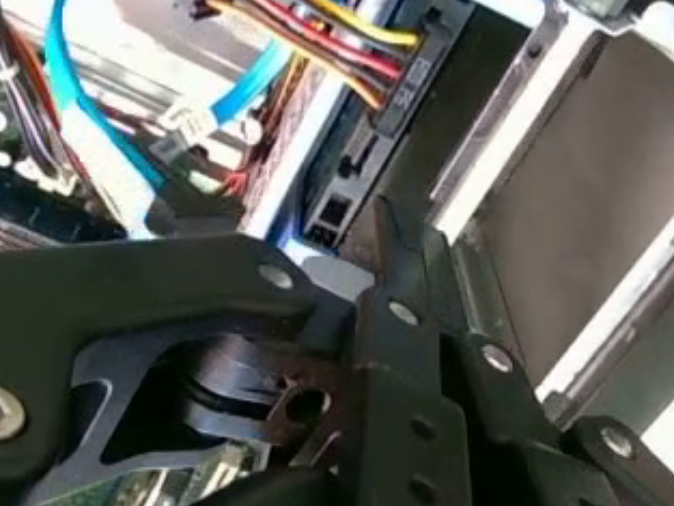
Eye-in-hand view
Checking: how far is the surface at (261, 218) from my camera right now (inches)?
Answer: It's 8.2 in away.
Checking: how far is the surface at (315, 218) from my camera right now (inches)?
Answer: Looks like 7.9 in.
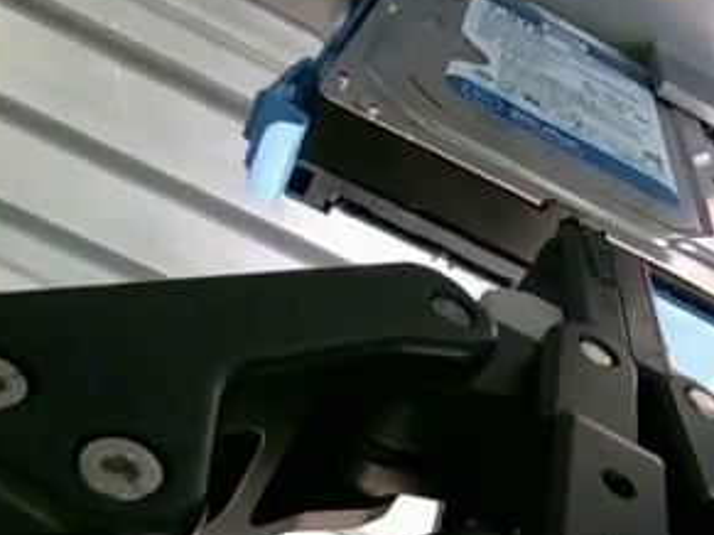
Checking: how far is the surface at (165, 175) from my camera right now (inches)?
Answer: It's 14.4 in away.
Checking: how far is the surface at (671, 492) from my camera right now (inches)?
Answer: Looks like 4.1 in.
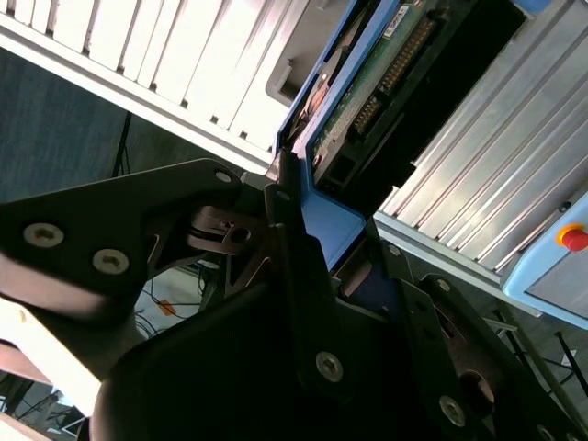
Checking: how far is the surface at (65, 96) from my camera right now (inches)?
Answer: It's 48.0 in away.
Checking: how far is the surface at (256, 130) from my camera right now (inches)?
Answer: Looks like 17.9 in.
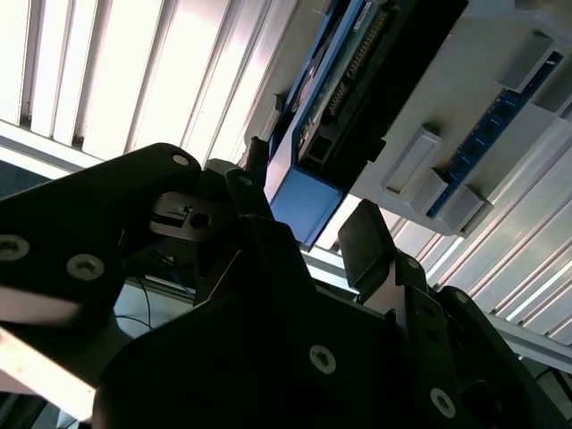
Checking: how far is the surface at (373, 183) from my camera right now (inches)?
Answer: It's 11.4 in away.
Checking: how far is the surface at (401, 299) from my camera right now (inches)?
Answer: Looks like 3.7 in.
